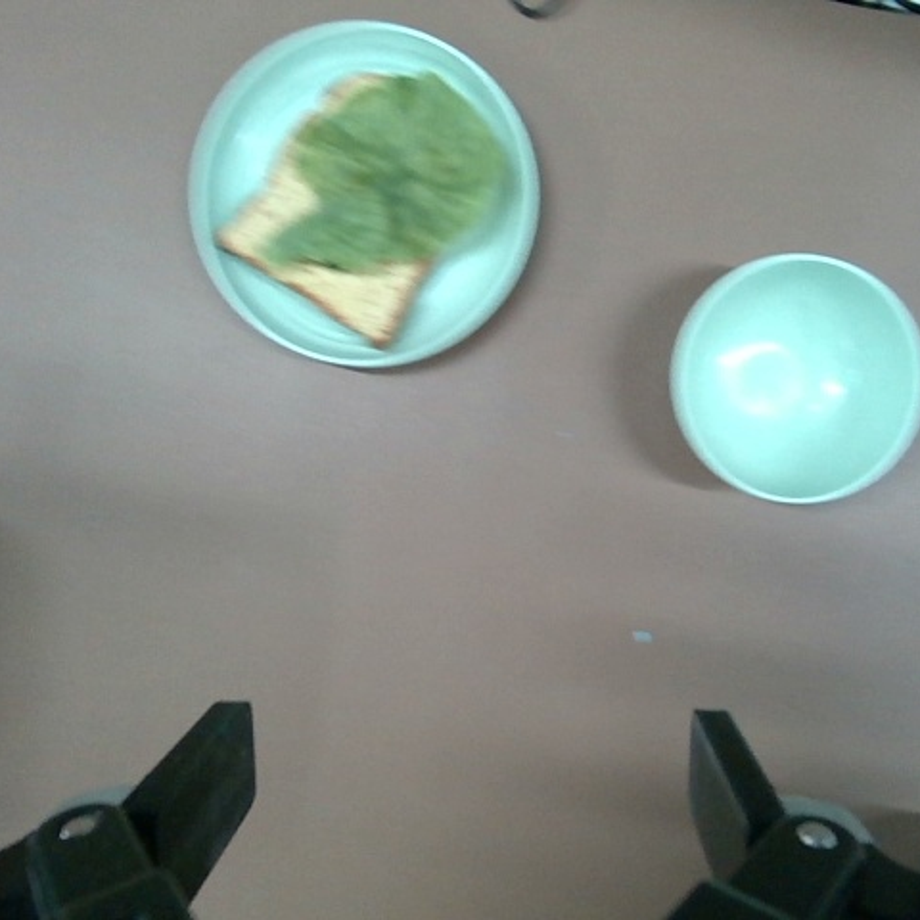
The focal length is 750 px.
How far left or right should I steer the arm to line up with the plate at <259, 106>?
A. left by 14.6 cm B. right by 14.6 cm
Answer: A
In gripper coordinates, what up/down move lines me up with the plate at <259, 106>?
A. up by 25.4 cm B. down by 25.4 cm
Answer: A
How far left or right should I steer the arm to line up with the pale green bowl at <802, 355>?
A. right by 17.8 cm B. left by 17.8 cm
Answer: A
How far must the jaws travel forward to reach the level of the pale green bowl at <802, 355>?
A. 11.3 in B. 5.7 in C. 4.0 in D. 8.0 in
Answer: A
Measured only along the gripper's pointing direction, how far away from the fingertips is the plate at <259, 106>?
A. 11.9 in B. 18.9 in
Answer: A
